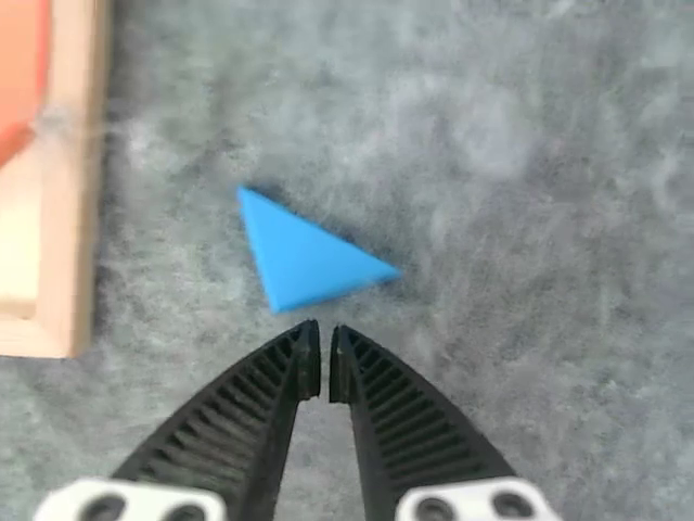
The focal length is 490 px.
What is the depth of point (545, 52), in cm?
12.8
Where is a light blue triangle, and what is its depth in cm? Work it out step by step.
Location: (305, 262)
Endpoints: (274, 312), (320, 227)
Size in the image = sqrt((320 - 274)^2 + (312 - 227)^2) = 97 px
Real size: about 2.4 cm
Distance = focal length * real size / size in the image = 490 * 2.4 / 97 = 12.1 cm
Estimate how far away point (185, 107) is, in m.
0.125
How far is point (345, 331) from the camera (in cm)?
12.4
